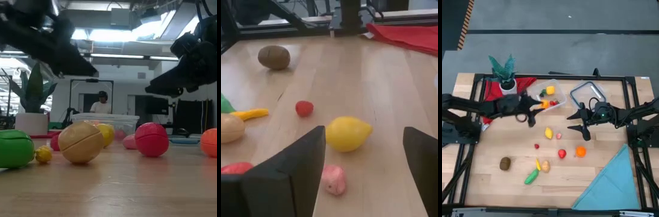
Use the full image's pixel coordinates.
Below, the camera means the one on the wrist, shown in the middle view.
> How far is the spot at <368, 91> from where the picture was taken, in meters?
Close to 0.336 m.
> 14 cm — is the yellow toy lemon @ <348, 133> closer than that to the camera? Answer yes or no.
no
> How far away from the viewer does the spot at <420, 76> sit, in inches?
The depth is 13.8 in.
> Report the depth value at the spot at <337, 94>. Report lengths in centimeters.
Approximately 34.3 cm.
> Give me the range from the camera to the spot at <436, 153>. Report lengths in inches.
About 2.8 in.
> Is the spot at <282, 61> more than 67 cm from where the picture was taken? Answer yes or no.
no
